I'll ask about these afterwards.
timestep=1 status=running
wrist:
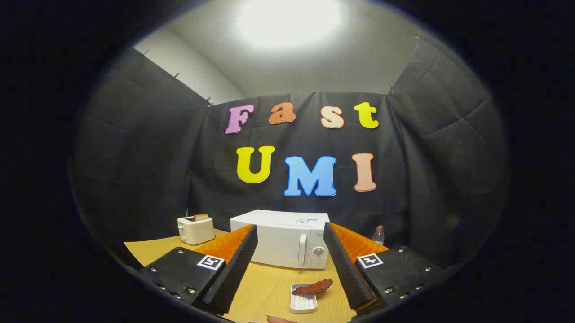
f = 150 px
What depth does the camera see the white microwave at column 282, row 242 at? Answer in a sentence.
Seen from the camera, the white microwave at column 282, row 242 lies at a depth of 46.8 centimetres.

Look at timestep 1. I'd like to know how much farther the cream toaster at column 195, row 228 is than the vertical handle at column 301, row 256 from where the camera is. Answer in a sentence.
Subtracting the depth of the vertical handle at column 301, row 256 from that of the cream toaster at column 195, row 228 gives 13.8 centimetres.

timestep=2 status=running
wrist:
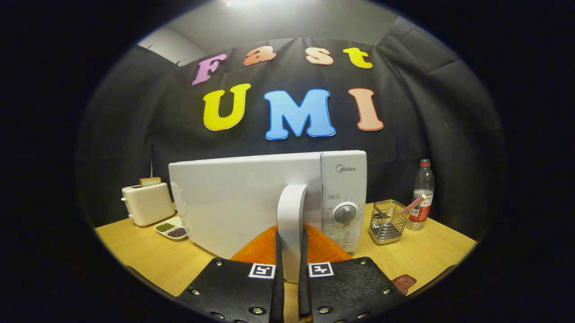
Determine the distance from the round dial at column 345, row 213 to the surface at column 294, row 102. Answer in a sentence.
The real-world distance between the round dial at column 345, row 213 and the surface at column 294, row 102 is approximately 63.9 centimetres.

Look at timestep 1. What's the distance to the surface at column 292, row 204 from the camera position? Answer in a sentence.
The range from the camera to the surface at column 292, row 204 is 91.1 centimetres.

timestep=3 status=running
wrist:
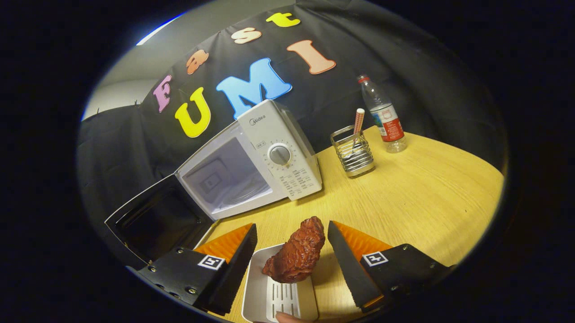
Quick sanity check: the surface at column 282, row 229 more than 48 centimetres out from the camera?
nope

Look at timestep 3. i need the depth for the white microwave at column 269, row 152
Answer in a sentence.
The camera depth at the white microwave at column 269, row 152 is 27.5 centimetres.

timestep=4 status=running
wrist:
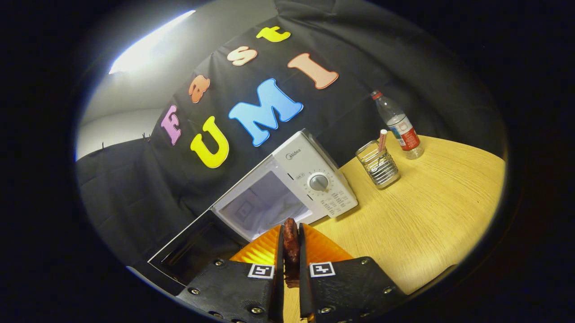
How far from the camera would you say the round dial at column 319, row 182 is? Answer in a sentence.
The distance from the camera to the round dial at column 319, row 182 is 29.9 centimetres.

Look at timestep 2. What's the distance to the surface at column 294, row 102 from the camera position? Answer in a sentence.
The depth of the surface at column 294, row 102 is 65.5 centimetres.

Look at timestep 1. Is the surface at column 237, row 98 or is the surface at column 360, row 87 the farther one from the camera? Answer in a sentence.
Seen from the camera, of the surface at column 237, row 98 and the surface at column 360, row 87 the further one is the surface at column 237, row 98.

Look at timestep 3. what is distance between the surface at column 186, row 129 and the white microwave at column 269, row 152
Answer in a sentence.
The surface at column 186, row 129 and the white microwave at column 269, row 152 are 81.5 centimetres apart.

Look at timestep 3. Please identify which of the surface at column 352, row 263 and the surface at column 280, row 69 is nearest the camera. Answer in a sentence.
Between the surface at column 352, row 263 and the surface at column 280, row 69, the one more in the foreground is the surface at column 352, row 263.

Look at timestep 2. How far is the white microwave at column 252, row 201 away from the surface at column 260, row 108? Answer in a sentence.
The surface at column 260, row 108 lies at a distance from the white microwave at column 252, row 201 of about 63.5 centimetres.

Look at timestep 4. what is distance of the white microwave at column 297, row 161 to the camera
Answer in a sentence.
By my estimate, the white microwave at column 297, row 161 is 29.5 centimetres from the camera.

